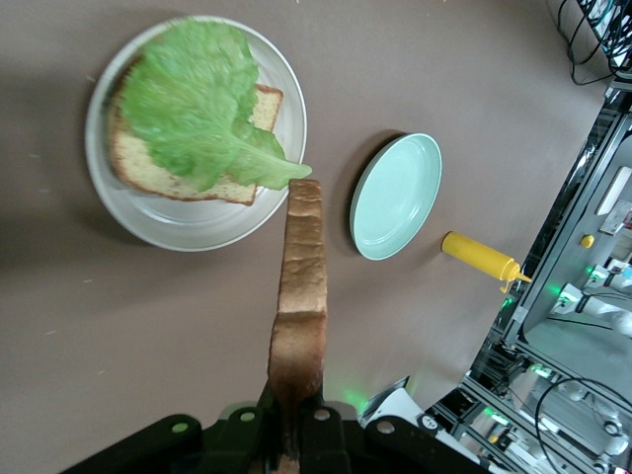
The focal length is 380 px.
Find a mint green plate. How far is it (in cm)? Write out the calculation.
Pixel: (398, 187)
Opposite edges: (364, 255), (425, 134)
Span in pixels = sqrt((425 - 364)^2 + (255 - 134)^2) = 136 px
Actual span ≈ 19.7 cm
Distance from the camera = focal length * actual span / span in pixels = 380 * 19.7 / 136 = 55.0 cm
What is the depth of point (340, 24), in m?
0.395
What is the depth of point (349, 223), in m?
0.537
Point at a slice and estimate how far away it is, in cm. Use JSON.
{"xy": [134, 168], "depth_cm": 30.2}
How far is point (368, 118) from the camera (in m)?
0.487
